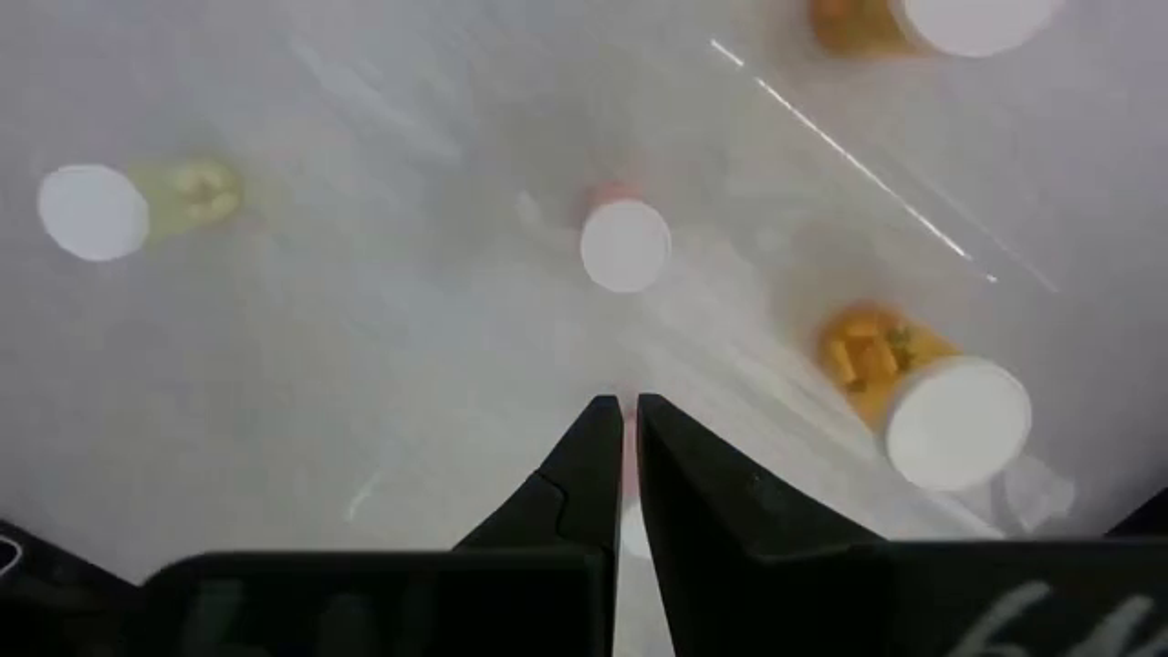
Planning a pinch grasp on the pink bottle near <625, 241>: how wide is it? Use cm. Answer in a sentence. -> A gripper closing on the pink bottle near <625, 241> needs an opening of about 2.5 centimetres.
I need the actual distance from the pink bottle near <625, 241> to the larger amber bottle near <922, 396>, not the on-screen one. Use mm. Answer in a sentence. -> The distance separating the pink bottle near <625, 241> and the larger amber bottle near <922, 396> is roughly 98 millimetres.
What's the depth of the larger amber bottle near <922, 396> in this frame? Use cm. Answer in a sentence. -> The z-distance from the camera to the larger amber bottle near <922, 396> is 17.2 centimetres.
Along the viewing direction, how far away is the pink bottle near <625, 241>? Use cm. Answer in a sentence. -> Measured from the camera, the pink bottle near <625, 241> is 16.1 centimetres away.
